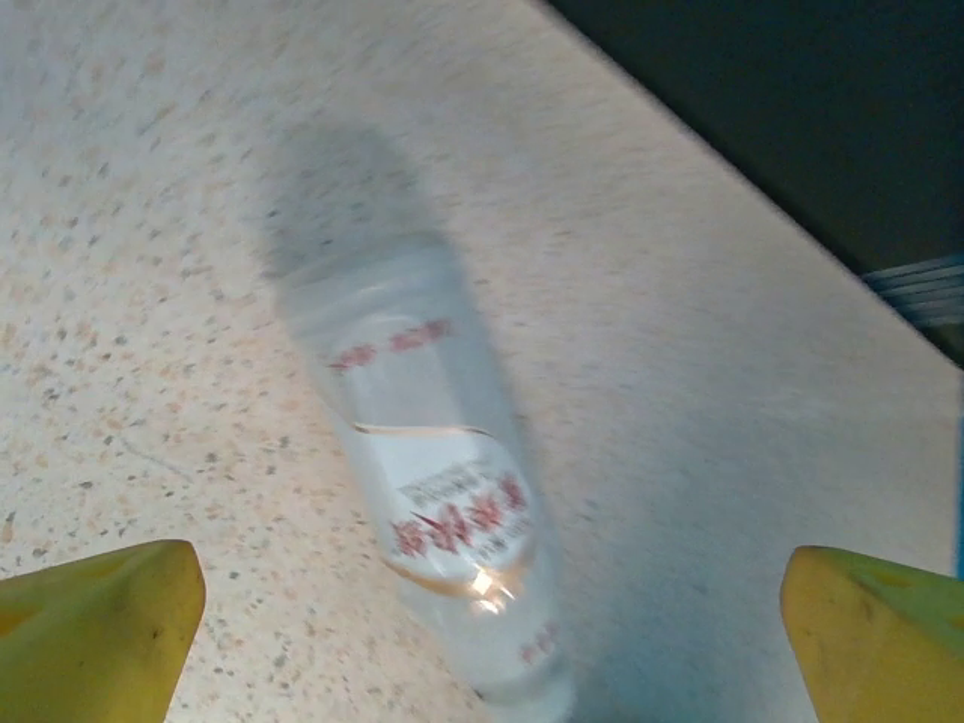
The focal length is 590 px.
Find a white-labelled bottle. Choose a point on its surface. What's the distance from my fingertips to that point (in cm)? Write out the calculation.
Where the fingertips would meet: at (489, 576), depth ≈ 9.3 cm
White-labelled bottle: at (383, 320), depth ≈ 19.1 cm
Ahead = object depth − fingertip depth = 19.1 − 9.3 = 9.8 cm
Right of the fingertips ≈ -3.3 cm
Down from the fingertips ≈ -4.7 cm
Total distance = √(ahead² + right² + down²) = √(9.8² + (-3.3)² + (-4.7)²) = 11.4 cm
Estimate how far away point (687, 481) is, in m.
0.363
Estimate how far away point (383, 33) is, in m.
0.268
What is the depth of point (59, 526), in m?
0.190
